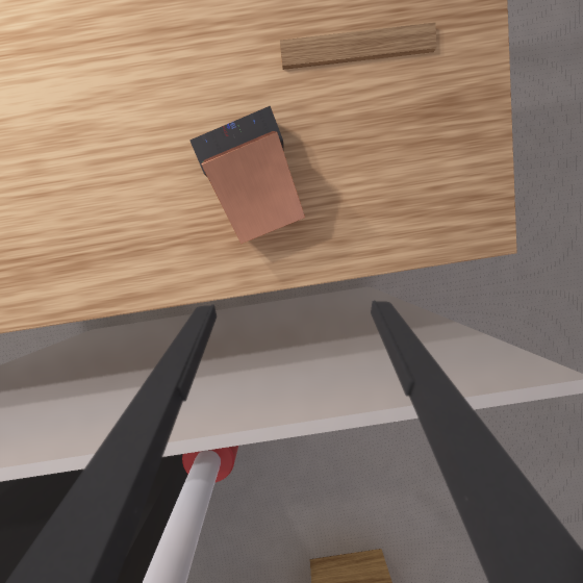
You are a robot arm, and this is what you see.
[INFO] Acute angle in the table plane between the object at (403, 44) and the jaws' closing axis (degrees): 5
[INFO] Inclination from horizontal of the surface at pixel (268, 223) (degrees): 25
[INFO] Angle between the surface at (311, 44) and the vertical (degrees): 90
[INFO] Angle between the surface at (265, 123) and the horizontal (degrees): 0
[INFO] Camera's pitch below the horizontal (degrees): 82
